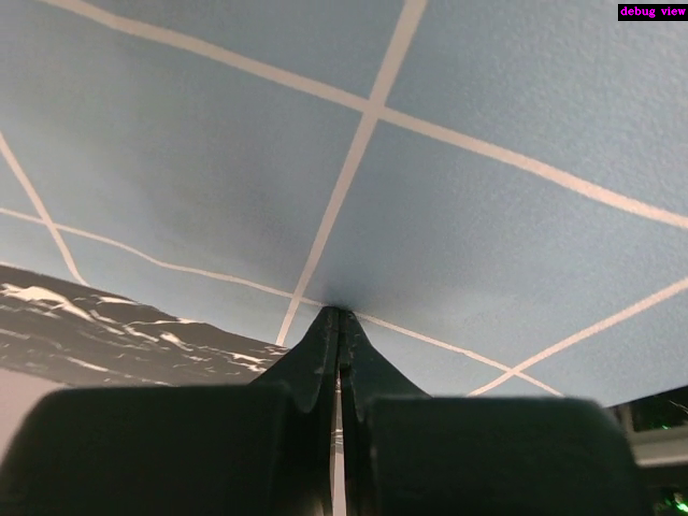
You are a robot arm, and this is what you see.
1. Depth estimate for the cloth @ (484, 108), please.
7.5 centimetres
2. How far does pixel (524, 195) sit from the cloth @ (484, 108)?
2.3 centimetres
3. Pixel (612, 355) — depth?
13.1 centimetres
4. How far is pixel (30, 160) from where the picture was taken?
10.8 centimetres
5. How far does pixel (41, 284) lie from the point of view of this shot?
18.1 centimetres
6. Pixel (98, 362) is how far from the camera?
28.9 centimetres
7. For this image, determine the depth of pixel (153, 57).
7.9 centimetres
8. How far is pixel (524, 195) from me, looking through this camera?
8.8 centimetres
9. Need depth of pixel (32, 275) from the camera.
17.5 centimetres
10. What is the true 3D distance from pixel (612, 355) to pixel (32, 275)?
22.2 centimetres
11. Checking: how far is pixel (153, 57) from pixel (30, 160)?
5.5 centimetres
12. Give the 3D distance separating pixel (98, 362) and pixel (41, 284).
13.0 centimetres
